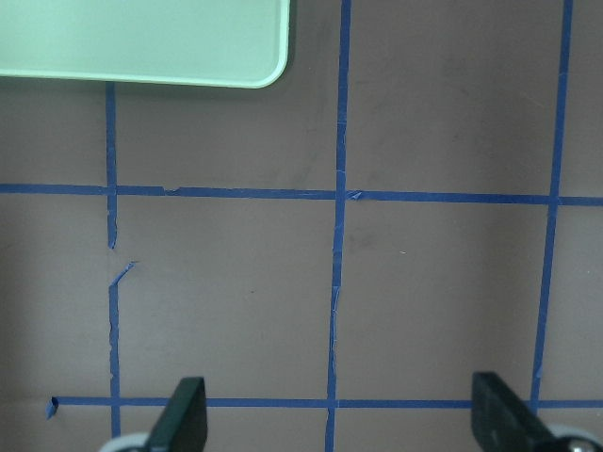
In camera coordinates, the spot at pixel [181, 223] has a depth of 18.8 inches.
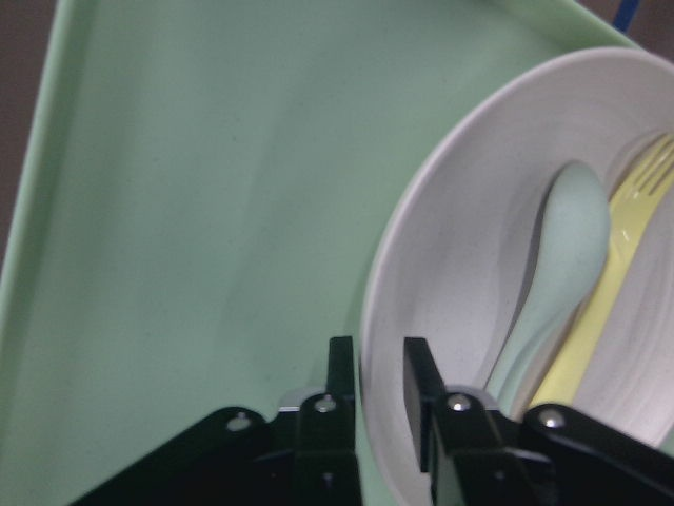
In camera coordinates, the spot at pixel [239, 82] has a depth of 5.7 inches.
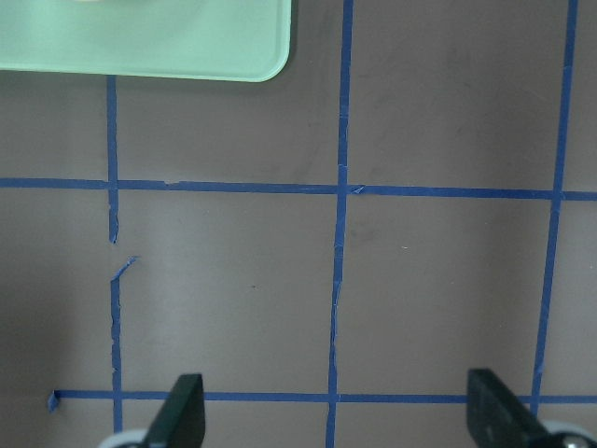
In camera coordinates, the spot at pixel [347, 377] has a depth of 19.8 inches.
